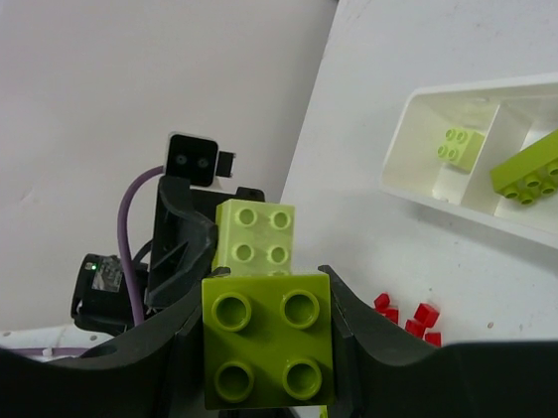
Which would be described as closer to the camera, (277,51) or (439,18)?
(439,18)

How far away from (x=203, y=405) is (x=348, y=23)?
2.439 ft

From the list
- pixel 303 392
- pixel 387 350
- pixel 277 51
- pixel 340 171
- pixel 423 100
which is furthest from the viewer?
pixel 277 51

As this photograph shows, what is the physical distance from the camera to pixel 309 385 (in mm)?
93

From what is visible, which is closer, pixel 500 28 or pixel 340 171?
pixel 500 28

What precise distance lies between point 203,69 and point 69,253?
433mm

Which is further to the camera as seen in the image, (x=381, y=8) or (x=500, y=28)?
(x=381, y=8)

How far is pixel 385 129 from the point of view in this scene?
499 millimetres

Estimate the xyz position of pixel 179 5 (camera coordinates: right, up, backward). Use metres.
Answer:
(-0.191, 0.389, -0.765)

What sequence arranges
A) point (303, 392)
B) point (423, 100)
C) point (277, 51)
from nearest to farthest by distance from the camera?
point (303, 392) → point (423, 100) → point (277, 51)

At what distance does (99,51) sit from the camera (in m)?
0.721

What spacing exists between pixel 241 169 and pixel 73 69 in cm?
35.3

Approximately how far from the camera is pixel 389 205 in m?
0.446

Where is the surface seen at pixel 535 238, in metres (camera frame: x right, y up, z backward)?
(0.141, -0.016, -0.209)

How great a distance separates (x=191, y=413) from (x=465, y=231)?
1.019 ft

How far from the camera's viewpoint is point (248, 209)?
18.0 centimetres

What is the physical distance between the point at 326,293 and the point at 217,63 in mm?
779

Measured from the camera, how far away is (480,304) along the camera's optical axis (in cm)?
30.0

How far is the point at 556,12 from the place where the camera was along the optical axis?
313 mm

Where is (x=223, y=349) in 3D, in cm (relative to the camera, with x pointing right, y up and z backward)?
(-1.3, -3.5, -9.5)

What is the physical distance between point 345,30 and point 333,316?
0.725m

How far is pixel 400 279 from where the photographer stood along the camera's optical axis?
0.393m

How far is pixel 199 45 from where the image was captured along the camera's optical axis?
783 mm
